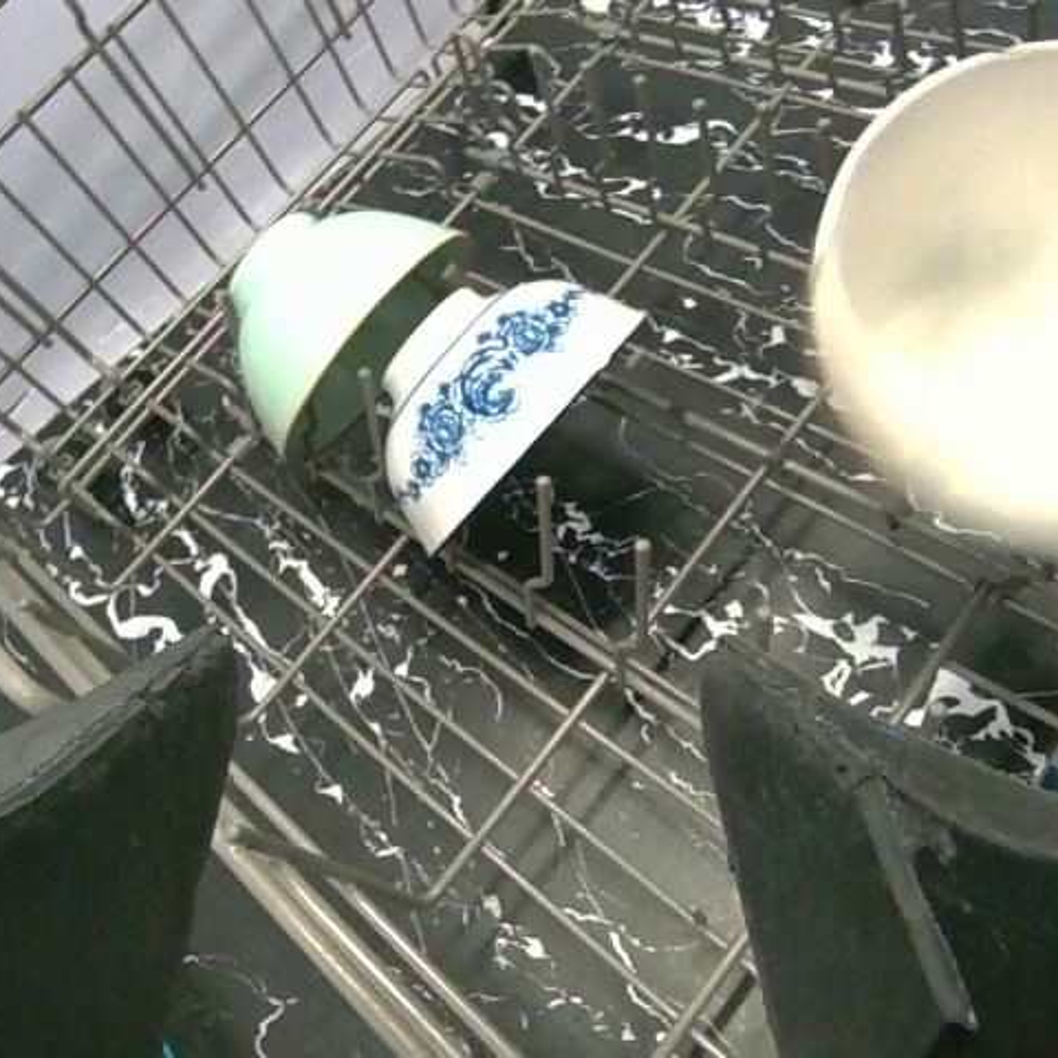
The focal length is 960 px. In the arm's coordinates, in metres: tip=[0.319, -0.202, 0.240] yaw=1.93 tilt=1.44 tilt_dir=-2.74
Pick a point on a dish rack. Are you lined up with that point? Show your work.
Dish rack: pixel (468, 843)
Going straight down, the gripper lands at: (662, 909)
Error right in the image ≈ -0.071 m
Error up in the image ≈ 0.029 m
Image right, in the arm's axes = (cos(yaw), sin(yaw)) = (cos(1.93), sin(1.93)) = (-0.352, 0.936)
Image up, in the arm's axes = (-sin(yaw), cos(yaw)) = (-0.936, -0.352)
Move = error right × image right + error up × image up = -0.071 × (-0.352, 0.936) + 0.029 × (-0.936, -0.352) = (-0.002, -0.077) m
Goal = tip + move = (0.319, -0.202) + (-0.002, -0.077) = (0.317, -0.279) m
Length of the move = √((-0.002)² + (-0.077)²) = 0.077 m
Lined up (within 0.02 m)? 0.077 ≥ 0.02, so no
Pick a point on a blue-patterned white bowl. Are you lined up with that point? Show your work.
Blue-patterned white bowl: pixel (501, 358)
Going straight down, the gripper lands at: (662, 909)
Error right in the image ≈ -0.018 m
Error up in the image ≈ 0.145 m
Image right, in the arm's axes = (cos(yaw), sin(yaw)) = (cos(1.93), sin(1.93)) = (-0.352, 0.936)
Image up, in the arm's axes = (-sin(yaw), cos(yaw)) = (-0.936, -0.352)
Move = error right × image right + error up × image up = -0.018 × (-0.352, 0.936) + 0.145 × (-0.936, -0.352) = (-0.129, -0.068) m
Goal = tip + move = (0.319, -0.202) + (-0.129, -0.068) = (0.190, -0.270) m
Length of the move = √((-0.129)² + (-0.068)²) = 0.146 m
Lined up (within 0.02 m)? 0.146 ≥ 0.02, so no
